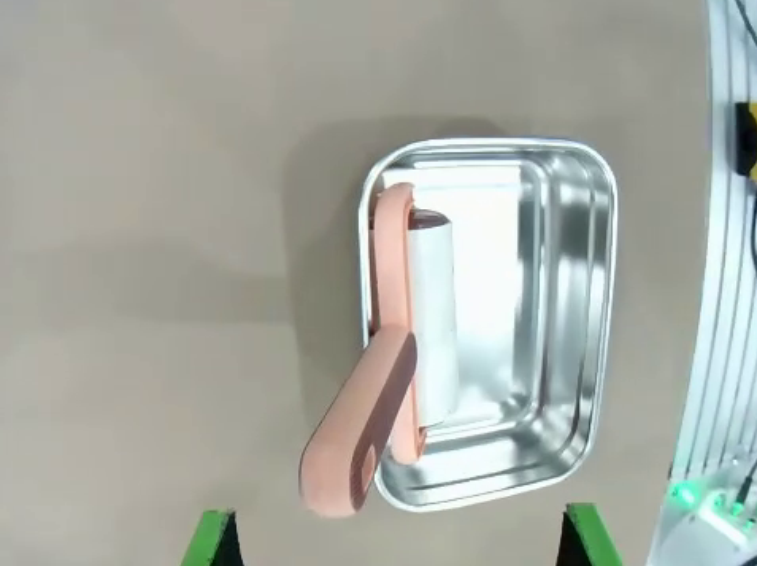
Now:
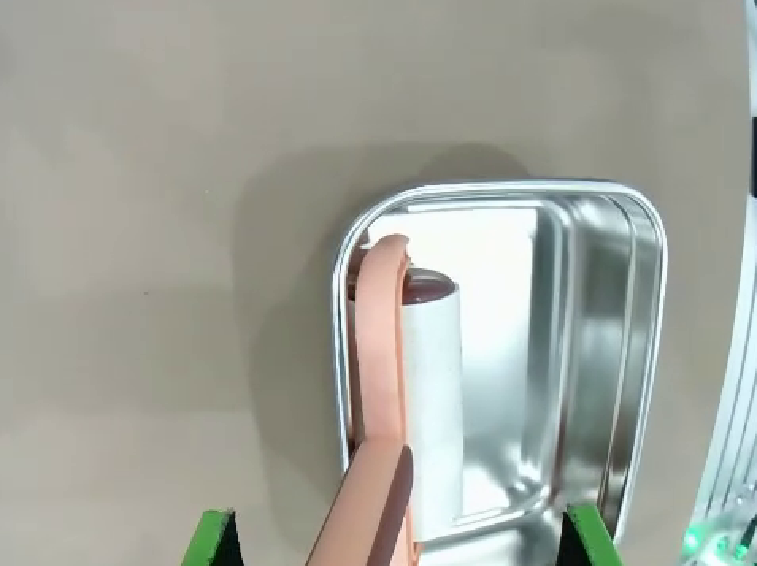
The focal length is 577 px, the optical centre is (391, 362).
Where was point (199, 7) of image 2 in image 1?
[257, 14]
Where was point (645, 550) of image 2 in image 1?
[629, 477]
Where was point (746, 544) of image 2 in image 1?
[741, 501]
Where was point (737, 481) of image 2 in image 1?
[732, 442]
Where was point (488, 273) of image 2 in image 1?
[480, 219]
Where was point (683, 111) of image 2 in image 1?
[644, 92]
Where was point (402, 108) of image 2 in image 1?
[411, 92]
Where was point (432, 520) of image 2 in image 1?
[434, 408]
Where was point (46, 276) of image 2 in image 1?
[136, 215]
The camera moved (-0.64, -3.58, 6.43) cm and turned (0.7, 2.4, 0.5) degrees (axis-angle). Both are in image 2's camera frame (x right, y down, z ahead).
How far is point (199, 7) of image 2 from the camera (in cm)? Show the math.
Same point in image 1: (257, 14)
Lens distortion: too large to triangulate
Depth ≈ 17.3 cm
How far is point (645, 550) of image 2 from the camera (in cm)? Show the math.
Same point in image 1: (629, 477)
Lens distortion: too large to triangulate
Depth ≈ 34.7 cm
